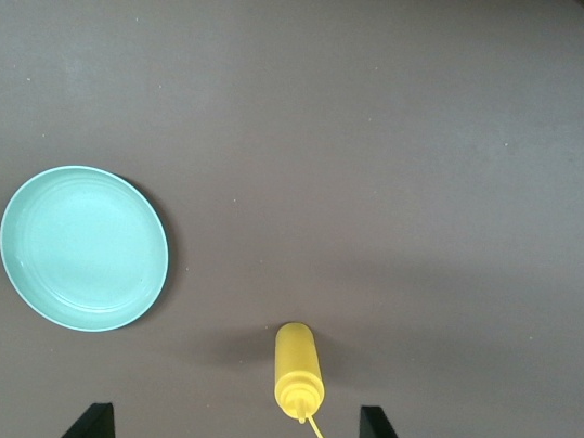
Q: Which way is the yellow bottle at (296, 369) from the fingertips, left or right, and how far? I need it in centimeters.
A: Right 4.0 cm.
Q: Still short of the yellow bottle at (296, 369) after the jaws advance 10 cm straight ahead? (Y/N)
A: Y.
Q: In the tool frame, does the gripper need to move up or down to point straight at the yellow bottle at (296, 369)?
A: Down.
